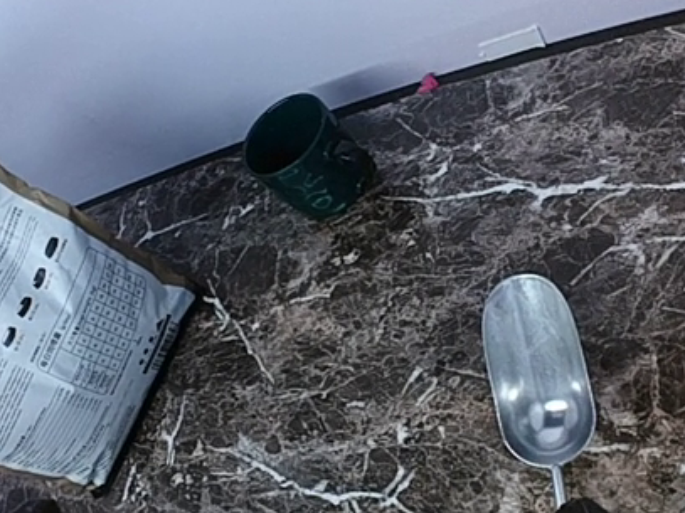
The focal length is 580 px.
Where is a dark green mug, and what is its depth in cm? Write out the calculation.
Location: (297, 128)
Edge pixels: (265, 113), (349, 205)
Apparent size = sqrt((349 - 265)^2 + (205 - 113)^2) = 125 px
True size ≈ 11.5 cm
Depth = focal length * true size / apparent size = 580 * 11.5 / 125 = 53.4 cm
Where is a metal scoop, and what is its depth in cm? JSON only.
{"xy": [536, 365], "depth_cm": 31.1}
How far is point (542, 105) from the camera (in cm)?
45.3
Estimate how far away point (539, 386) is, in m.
0.308
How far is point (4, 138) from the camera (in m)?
0.761
